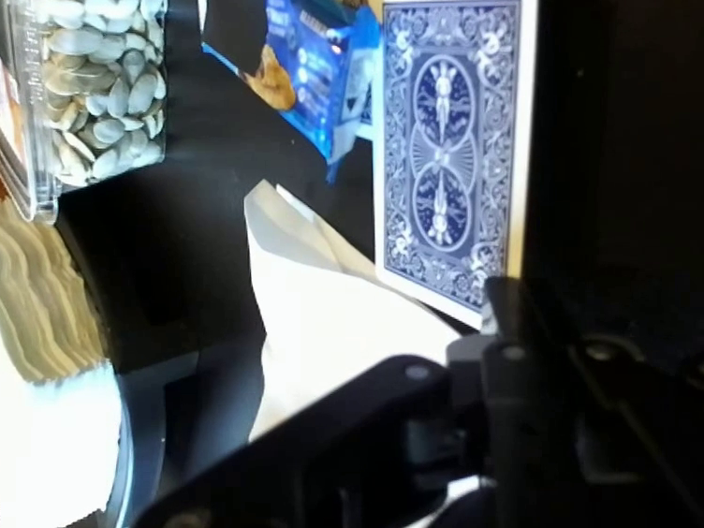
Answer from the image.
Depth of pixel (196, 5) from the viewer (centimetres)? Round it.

33 cm

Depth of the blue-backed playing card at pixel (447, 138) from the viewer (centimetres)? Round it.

18 cm

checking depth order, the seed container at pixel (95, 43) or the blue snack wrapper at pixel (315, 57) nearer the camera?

the blue snack wrapper

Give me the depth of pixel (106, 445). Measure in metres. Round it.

0.49 m

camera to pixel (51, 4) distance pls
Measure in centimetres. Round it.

32 cm

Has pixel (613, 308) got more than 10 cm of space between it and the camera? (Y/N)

Y

